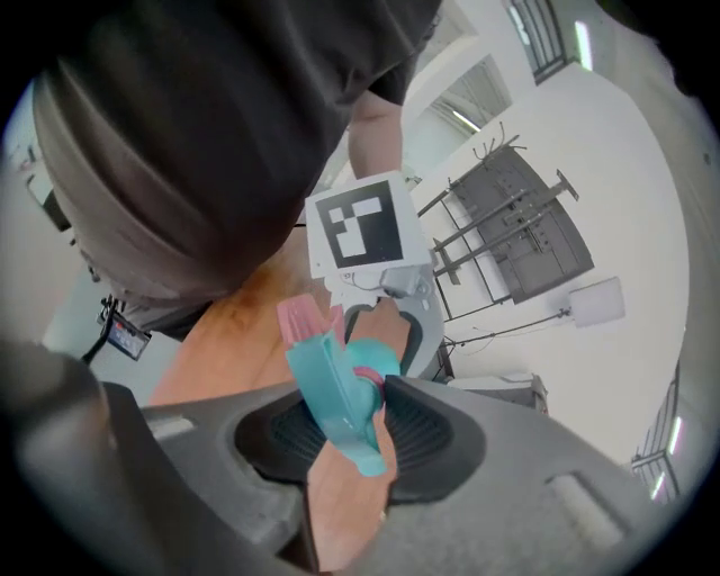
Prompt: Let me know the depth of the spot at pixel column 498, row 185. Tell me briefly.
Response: It's 38 in away.

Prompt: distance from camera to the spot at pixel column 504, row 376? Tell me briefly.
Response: Somewhere near 42 in.

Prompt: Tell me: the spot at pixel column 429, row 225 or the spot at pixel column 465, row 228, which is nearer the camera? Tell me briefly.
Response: The spot at pixel column 465, row 228.

